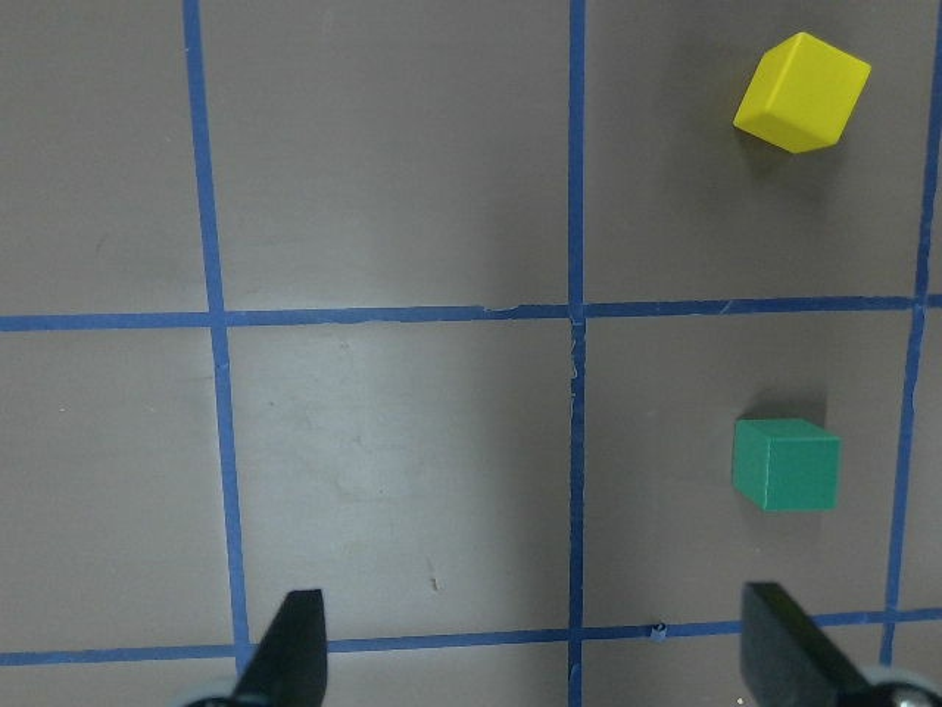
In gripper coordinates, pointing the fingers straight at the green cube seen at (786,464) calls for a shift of 18.8 centimetres to the right and 4.2 centimetres down.
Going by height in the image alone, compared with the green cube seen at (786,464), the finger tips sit lower.
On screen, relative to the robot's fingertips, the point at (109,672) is lower.
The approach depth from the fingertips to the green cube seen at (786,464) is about 27.5 centimetres.
